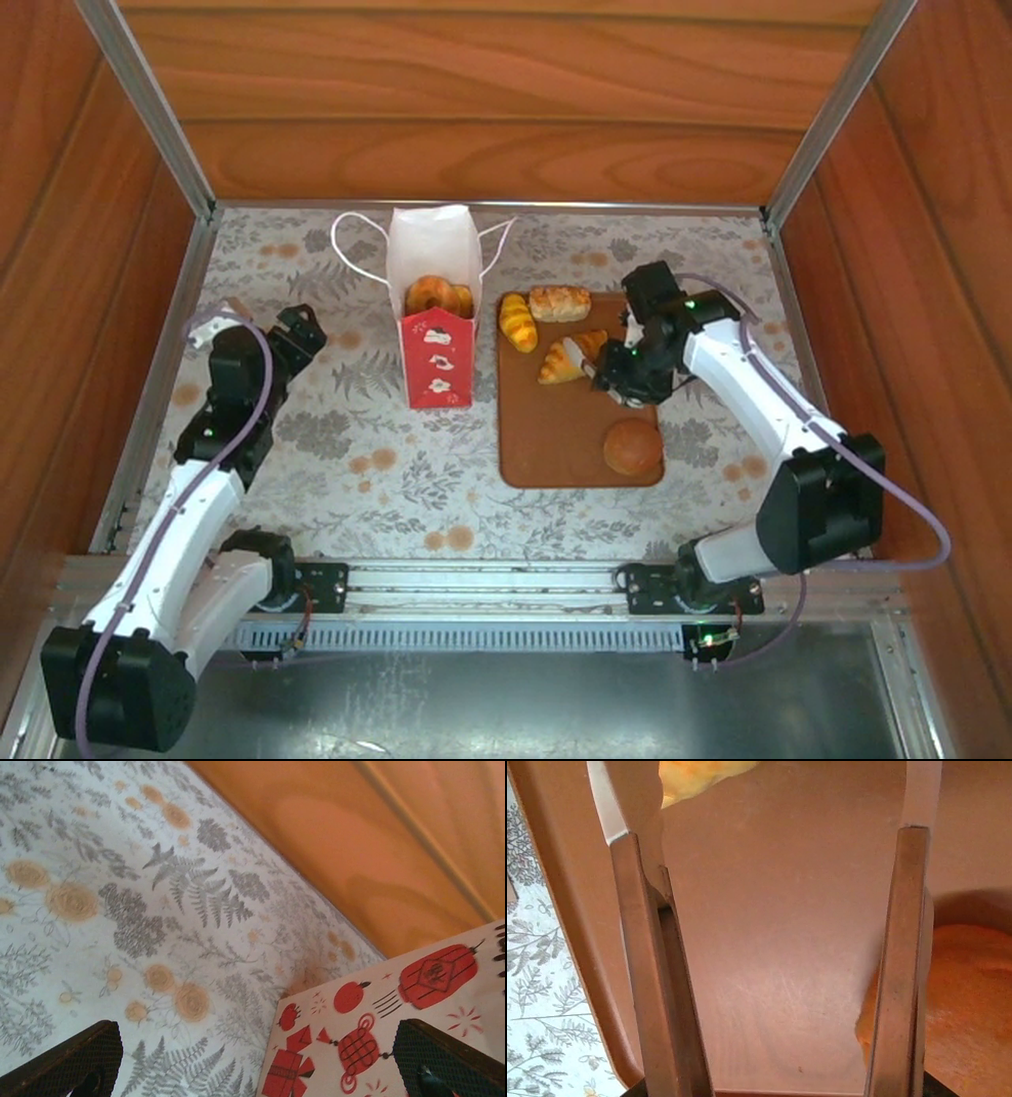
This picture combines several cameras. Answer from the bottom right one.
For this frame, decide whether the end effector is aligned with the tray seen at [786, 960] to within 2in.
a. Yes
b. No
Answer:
a
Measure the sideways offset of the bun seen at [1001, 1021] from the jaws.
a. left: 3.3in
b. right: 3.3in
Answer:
b
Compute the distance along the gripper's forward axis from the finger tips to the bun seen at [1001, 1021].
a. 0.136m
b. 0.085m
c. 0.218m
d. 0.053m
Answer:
d
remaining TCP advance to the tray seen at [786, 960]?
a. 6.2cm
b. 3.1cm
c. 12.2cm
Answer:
c
